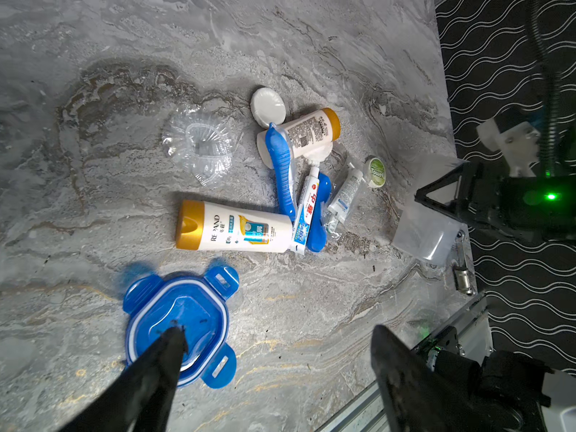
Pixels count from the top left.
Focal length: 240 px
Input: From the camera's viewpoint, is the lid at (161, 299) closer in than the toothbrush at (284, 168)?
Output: Yes.
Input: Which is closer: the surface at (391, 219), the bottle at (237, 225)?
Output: The bottle at (237, 225).
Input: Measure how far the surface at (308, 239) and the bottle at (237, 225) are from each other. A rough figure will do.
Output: 108 millimetres.
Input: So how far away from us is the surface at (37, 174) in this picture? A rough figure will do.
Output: 168 millimetres.
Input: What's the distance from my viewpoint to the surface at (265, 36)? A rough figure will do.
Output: 294 millimetres.
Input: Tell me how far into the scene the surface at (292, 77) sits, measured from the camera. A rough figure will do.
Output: 317 millimetres.
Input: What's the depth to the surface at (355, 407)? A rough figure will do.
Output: 342 millimetres.
